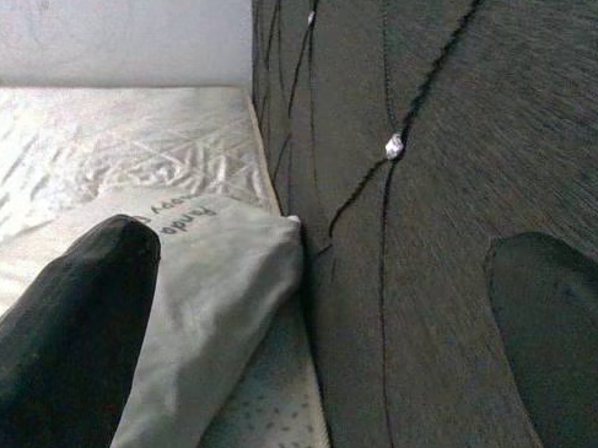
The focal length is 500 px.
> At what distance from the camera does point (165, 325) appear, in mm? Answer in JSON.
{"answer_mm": 454}
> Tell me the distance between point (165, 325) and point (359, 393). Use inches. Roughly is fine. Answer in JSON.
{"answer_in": 7}
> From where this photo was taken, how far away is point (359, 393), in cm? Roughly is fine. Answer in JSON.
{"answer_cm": 41}
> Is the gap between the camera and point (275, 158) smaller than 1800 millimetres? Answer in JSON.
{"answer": true}
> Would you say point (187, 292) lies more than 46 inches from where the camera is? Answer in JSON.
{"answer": false}
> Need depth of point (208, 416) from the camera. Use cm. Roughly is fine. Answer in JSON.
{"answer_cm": 47}
